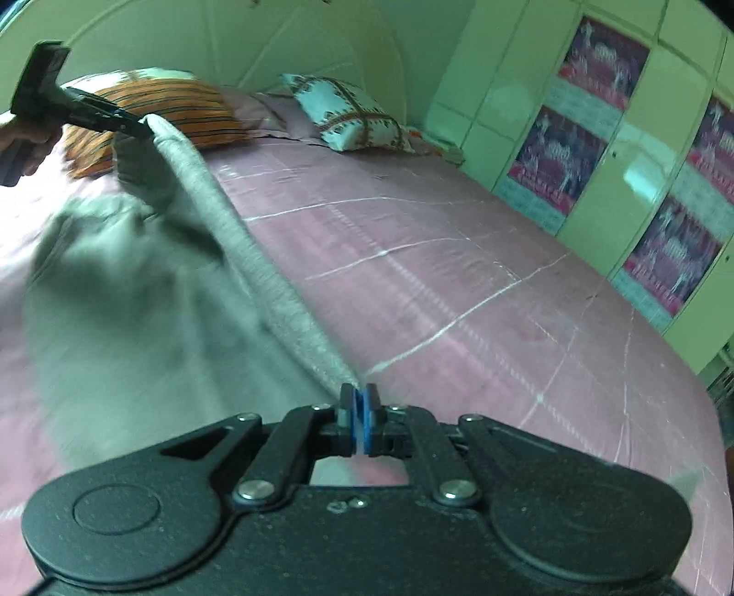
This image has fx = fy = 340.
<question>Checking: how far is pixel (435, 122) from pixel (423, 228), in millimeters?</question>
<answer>1402 mm</answer>
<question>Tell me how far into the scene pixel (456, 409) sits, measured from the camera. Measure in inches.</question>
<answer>13.3 in</answer>
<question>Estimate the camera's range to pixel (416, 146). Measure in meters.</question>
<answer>1.177 m</answer>
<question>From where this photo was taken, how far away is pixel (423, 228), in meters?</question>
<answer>0.636 m</answer>
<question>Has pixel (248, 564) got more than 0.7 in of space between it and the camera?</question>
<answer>Yes</answer>
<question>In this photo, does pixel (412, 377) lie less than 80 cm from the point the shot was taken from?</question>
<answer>Yes</answer>
